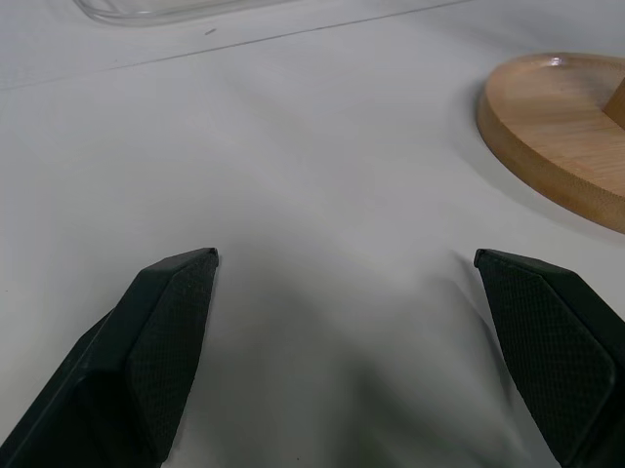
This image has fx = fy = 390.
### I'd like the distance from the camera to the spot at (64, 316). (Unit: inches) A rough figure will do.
4 inches.

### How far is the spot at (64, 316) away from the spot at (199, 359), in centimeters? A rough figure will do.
Close to 4 centimeters.

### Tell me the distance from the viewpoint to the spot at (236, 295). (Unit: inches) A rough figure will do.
I'd estimate 4 inches.

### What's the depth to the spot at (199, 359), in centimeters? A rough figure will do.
Roughly 9 centimeters.

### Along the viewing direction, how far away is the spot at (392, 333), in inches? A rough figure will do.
The spot at (392, 333) sits about 4 inches away.

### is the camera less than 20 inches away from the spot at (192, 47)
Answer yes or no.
yes

